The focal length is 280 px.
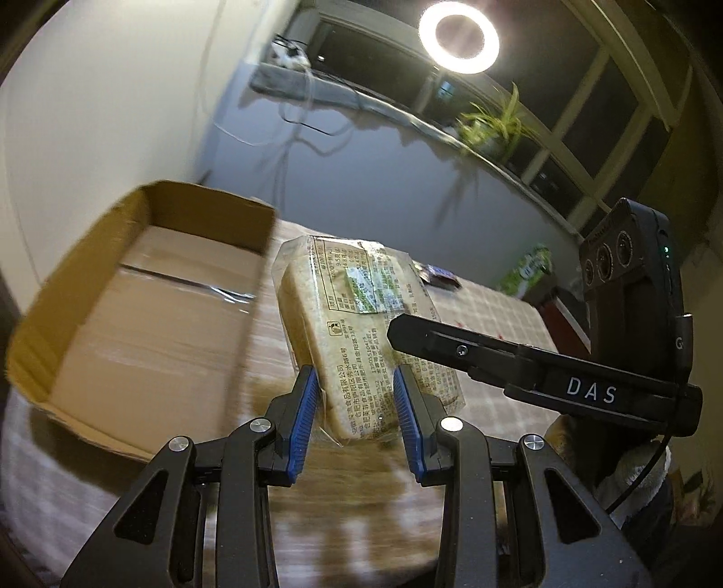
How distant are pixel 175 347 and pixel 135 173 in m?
0.300

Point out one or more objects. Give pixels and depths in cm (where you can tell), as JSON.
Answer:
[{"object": "green packet", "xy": [528, 270], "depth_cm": 94.6}, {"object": "potted plant", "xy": [492, 126], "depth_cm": 64.4}, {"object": "ring light", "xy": [458, 39]}]

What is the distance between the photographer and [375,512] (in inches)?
6.81

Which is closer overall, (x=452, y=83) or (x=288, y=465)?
(x=288, y=465)

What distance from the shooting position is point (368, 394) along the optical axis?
11.8 centimetres

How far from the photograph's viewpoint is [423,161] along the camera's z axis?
2.347ft

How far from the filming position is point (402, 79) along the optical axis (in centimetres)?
106.9

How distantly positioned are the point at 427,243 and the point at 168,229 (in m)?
0.809

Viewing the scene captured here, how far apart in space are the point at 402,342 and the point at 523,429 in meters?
0.303

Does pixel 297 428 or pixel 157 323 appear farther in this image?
pixel 157 323

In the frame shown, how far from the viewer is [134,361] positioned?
169 mm

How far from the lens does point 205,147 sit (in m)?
0.542

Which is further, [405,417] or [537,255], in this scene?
[537,255]

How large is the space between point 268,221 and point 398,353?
0.729ft

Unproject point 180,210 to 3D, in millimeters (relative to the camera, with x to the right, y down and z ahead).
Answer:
(-204, -105, 266)

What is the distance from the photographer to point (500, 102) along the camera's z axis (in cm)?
113.7

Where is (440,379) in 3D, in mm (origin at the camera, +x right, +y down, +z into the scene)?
(47, 44, 147)

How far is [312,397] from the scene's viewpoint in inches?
3.98
